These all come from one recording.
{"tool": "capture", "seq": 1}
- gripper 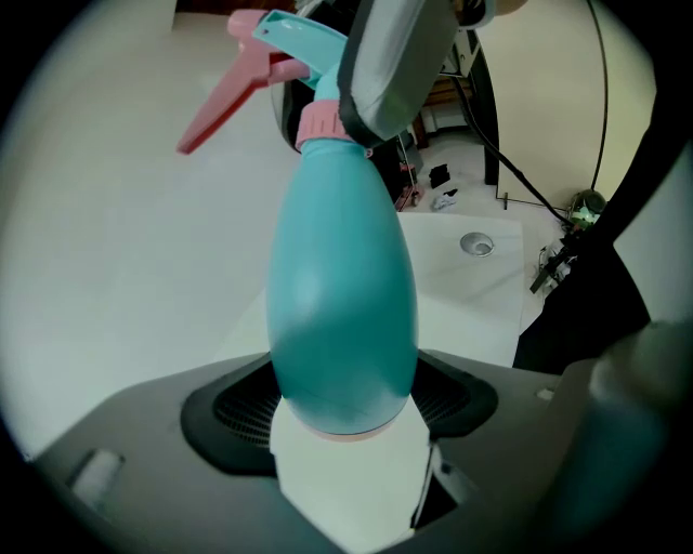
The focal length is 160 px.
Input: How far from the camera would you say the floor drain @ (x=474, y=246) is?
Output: 27.7 cm
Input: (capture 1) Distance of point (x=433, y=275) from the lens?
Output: 29.0 cm
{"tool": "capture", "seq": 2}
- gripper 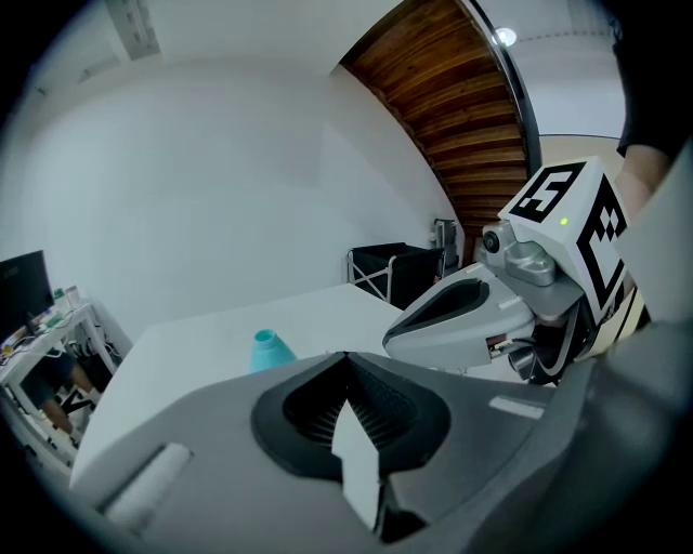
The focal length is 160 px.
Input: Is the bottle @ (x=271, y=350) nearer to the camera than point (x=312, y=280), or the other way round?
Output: the bottle @ (x=271, y=350)
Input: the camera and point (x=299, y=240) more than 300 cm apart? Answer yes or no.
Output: no
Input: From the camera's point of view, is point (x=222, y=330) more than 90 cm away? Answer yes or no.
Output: no
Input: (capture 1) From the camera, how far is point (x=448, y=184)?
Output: 161.2 cm
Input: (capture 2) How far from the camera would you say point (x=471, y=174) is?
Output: 172.8 cm
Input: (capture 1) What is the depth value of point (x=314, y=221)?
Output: 4.5 cm
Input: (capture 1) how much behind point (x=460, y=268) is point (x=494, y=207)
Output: 91.7 cm
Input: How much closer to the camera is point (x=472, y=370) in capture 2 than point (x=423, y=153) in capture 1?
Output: 214.2 cm
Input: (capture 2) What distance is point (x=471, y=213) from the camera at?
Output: 238.2 cm
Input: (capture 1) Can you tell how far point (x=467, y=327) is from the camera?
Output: 21.3 cm
